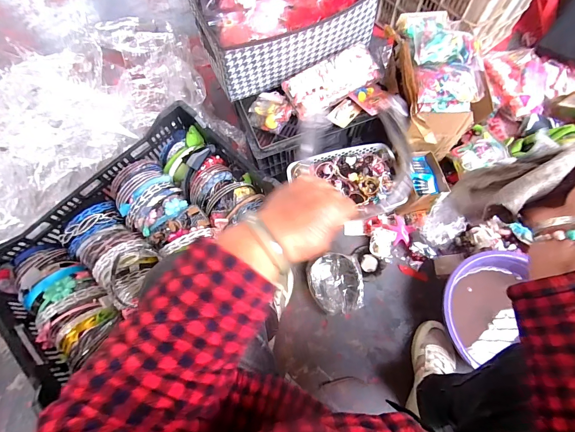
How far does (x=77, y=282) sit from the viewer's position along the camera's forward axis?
67.3cm

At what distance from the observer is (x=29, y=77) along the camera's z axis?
78.2cm

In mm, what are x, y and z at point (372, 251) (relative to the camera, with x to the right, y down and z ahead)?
(231, 97, 813)

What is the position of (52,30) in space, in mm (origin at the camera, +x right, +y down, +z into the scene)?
(-969, -764, 1233)

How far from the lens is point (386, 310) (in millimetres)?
770

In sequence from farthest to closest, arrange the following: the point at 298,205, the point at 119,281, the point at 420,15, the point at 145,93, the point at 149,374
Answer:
the point at 145,93, the point at 420,15, the point at 119,281, the point at 298,205, the point at 149,374

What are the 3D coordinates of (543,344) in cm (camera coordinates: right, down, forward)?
(24.1, 12.1, 28.2)

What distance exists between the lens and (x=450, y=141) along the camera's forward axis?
77.1cm

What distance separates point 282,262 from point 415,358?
1.969 feet

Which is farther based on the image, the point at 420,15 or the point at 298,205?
the point at 420,15

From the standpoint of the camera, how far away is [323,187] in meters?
0.31

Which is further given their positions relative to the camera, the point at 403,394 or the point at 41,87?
the point at 41,87

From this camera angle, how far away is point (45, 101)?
32.38 inches

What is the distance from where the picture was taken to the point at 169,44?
964mm

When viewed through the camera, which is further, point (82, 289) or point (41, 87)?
point (41, 87)

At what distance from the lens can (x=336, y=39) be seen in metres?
0.72

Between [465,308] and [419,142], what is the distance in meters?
0.43

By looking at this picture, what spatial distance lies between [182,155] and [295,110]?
0.30 metres

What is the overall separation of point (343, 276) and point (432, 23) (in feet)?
2.25

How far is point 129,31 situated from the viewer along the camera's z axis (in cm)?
104.3

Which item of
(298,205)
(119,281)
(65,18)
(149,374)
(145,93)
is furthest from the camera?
(65,18)

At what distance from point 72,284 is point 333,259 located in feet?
2.03

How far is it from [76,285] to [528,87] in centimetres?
132.0
